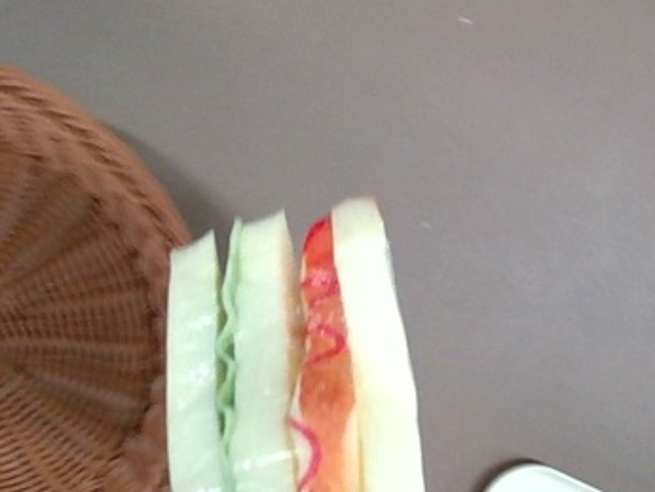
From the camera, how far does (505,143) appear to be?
0.438m

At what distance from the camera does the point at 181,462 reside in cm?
12.3

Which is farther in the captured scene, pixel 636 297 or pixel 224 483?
pixel 636 297

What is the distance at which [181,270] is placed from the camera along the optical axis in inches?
5.53

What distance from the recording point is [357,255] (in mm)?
135

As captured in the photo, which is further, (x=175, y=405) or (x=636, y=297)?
(x=636, y=297)

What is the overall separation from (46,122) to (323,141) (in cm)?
14.4

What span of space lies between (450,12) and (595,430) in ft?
0.888

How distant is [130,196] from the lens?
1.228ft

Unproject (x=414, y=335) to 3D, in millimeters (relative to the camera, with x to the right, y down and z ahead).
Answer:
(54, 55, 443)

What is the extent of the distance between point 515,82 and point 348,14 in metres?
0.104

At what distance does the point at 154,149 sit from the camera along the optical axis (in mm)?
433

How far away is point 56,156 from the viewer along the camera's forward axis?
1.272 ft

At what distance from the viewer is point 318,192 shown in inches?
17.20

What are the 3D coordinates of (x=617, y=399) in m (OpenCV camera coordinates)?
(0.186, 0.098, 0.447)

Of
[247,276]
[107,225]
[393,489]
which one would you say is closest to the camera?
[393,489]

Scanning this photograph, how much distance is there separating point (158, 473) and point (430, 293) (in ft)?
0.604

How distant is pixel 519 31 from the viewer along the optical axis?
0.435 metres

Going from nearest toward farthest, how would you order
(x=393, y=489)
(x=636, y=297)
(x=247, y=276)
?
(x=393, y=489)
(x=247, y=276)
(x=636, y=297)

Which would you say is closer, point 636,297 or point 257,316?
point 257,316

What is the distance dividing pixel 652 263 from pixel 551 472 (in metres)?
0.147

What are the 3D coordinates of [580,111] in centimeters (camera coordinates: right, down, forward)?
(15.2, -8.1, 43.8)

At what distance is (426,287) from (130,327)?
17.1cm
